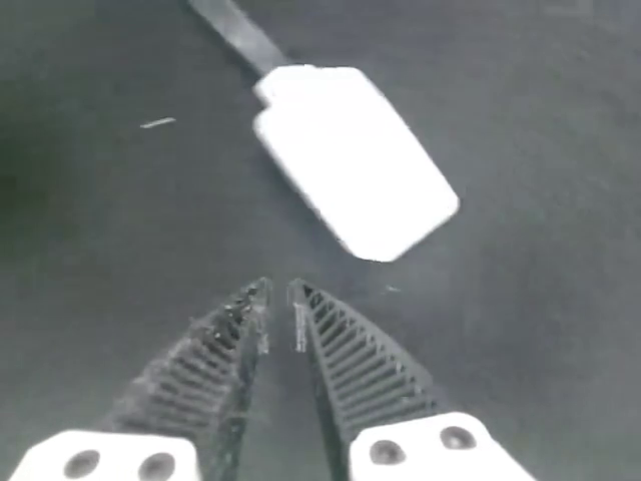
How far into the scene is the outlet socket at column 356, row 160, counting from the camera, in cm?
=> Approx. 13.3 centimetres
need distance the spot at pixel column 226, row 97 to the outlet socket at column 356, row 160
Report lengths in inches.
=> Approx. 1.7 inches
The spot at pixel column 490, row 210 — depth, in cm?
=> Approx. 15.0 centimetres
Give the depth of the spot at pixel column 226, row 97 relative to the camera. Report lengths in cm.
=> Approx. 13.7 centimetres
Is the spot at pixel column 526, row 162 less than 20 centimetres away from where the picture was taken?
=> Yes
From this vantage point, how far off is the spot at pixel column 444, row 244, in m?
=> Approx. 0.151 metres
